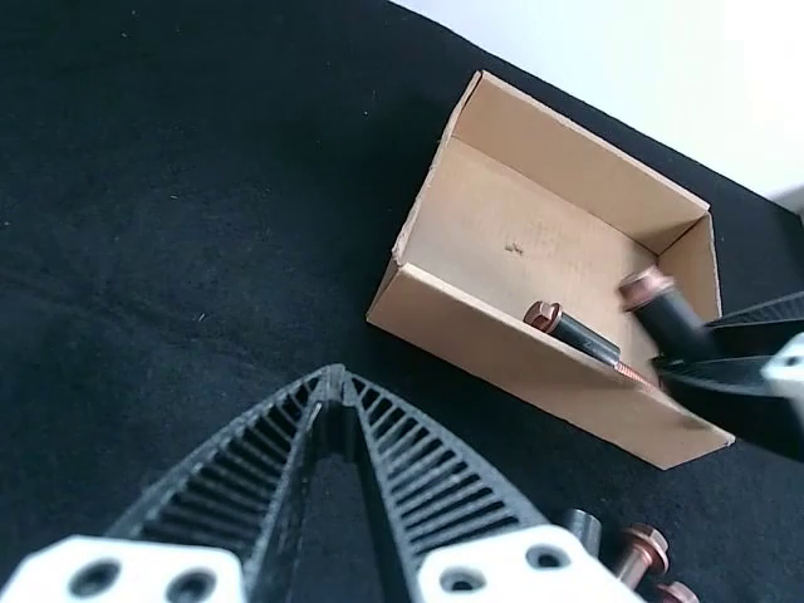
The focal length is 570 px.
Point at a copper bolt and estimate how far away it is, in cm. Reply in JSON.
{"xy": [646, 553], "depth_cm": 21.6}
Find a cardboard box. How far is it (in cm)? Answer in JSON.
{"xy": [532, 210], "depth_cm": 34.9}
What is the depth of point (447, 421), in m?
0.225
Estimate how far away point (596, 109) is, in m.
0.481
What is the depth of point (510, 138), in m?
0.354
